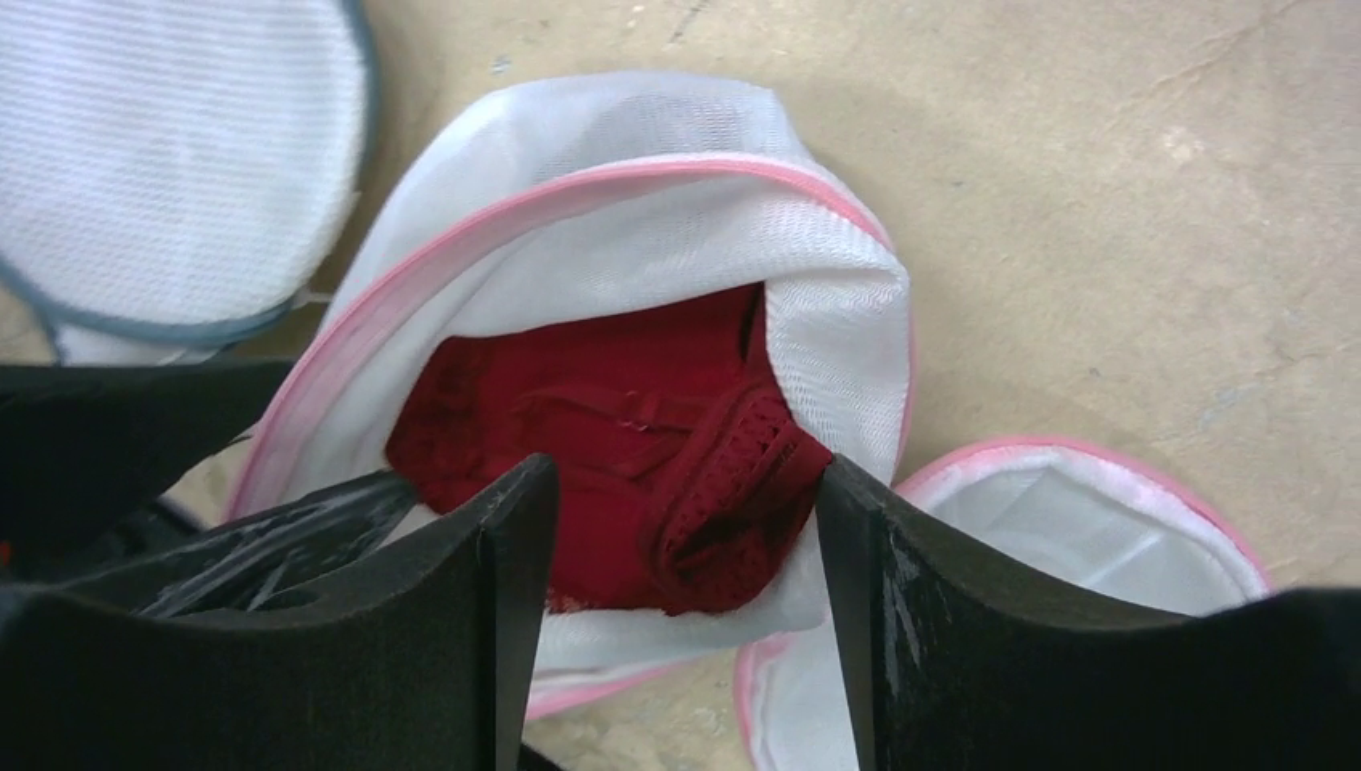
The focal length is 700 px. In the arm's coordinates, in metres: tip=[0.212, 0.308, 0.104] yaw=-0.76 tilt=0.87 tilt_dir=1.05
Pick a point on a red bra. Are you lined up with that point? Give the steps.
Red bra: pixel (636, 394)
Where the gripper would land if lowered straight down: (686, 467)
Offset right in the image ≈ -0.026 m
Offset up in the image ≈ 0.013 m
Image right, in the arm's axes = (cos(yaw), sin(yaw)) = (cos(-0.76), sin(-0.76)) = (0.725, -0.689)
Image up, in the arm's axes = (-sin(yaw), cos(yaw)) = (0.689, 0.725)
Move = offset right * image right + offset up * image up = -0.026 * (0.725, -0.689) + 0.013 * (0.689, 0.725) = (-0.010, 0.027) m
Target = tip + move = (0.212, 0.308) + (-0.010, 0.027) = (0.202, 0.335) m
Length of the move = sqrt((-0.010)^2 + 0.027^2) = 0.029 m
Lined up (within 0.02 m)? 0.029 >= 0.02, so no
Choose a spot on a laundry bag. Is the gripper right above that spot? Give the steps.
Laundry bag: pixel (617, 193)
Where the gripper would land if lowered straight down: (686, 467)
Offset right in the image ≈ -0.018 m
Offset up in the image ≈ 0.061 m
Image right, in the arm's axes = (cos(yaw), sin(yaw)) = (cos(-0.76), sin(-0.76)) = (0.725, -0.689)
Image up, in the arm's axes = (-sin(yaw), cos(yaw)) = (0.689, 0.725)
Move = offset right * image right + offset up * image up = -0.018 * (0.725, -0.689) + 0.061 * (0.689, 0.725) = (0.029, 0.057) m
Target = tip + move = (0.212, 0.308) + (0.029, 0.057) = (0.241, 0.365) m
Length of the move = sqrt(0.029^2 + 0.057^2) = 0.064 m
Lined up (within 0.02 m)? 0.064 >= 0.02, so no
